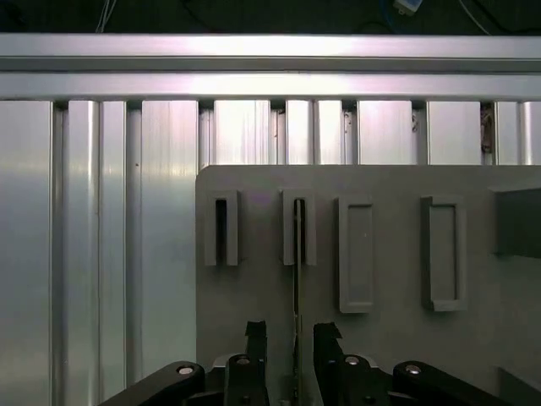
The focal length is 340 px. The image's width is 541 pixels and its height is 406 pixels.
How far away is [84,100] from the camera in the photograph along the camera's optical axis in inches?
7.22

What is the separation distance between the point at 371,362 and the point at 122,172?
0.154 metres

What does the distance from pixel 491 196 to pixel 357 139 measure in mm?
78

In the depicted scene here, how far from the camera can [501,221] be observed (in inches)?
6.83

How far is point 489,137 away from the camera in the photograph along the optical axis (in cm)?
19.2

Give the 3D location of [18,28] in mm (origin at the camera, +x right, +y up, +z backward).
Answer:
(-777, 551, -1020)

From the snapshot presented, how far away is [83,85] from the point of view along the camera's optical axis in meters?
0.183

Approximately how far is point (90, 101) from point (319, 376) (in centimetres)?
18.0

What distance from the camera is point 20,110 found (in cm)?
18.2

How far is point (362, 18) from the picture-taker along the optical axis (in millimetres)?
1038

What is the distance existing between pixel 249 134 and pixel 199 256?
0.072 metres

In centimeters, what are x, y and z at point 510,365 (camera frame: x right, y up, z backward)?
(12.8, -8.5, -17.6)

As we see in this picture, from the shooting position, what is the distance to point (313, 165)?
0.178 m

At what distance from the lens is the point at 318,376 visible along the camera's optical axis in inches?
5.23
